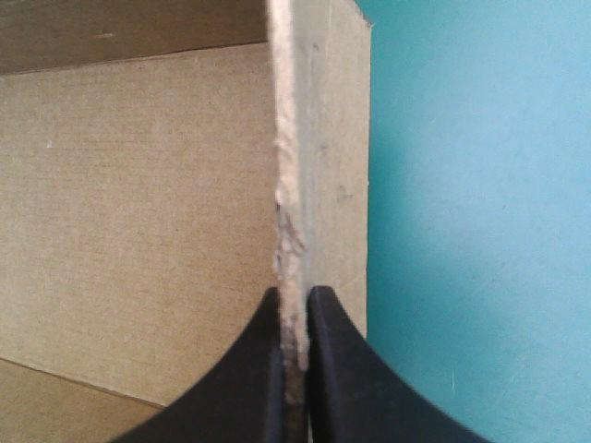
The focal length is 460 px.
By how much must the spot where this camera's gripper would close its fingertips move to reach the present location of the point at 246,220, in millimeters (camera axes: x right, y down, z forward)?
(-22, -23, 75)

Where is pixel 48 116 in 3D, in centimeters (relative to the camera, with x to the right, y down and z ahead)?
(-12.5, -4.2, 23.4)

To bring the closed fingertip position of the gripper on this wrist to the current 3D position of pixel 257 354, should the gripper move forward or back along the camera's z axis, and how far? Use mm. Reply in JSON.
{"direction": "back", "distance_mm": 38}

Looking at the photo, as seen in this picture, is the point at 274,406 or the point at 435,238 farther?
the point at 435,238

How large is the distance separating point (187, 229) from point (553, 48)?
21.7 cm

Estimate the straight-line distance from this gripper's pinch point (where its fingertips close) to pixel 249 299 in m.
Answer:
0.081

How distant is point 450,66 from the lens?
0.875 feet

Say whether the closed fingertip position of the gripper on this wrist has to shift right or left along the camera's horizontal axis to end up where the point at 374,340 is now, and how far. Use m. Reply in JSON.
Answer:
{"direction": "right", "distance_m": 0.044}

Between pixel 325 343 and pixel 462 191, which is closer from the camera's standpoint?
pixel 325 343

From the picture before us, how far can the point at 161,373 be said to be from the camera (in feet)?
0.723

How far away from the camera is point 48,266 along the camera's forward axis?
0.792 feet

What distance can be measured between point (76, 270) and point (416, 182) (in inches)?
7.48

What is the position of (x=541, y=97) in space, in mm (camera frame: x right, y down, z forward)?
(134, -56, 251)

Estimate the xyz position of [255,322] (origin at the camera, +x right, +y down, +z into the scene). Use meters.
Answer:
(-0.008, 0.026, 0.097)

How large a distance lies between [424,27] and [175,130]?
0.164 m

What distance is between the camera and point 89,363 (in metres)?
0.236

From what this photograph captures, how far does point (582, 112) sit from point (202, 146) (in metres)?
0.199

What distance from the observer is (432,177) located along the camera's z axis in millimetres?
263

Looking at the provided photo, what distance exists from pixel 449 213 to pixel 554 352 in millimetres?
87

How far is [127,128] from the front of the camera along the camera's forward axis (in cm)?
21.4

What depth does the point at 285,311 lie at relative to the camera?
0.099 metres

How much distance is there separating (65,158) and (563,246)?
10.22 inches

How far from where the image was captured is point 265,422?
0.064 meters

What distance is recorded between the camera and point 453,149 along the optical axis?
262 mm
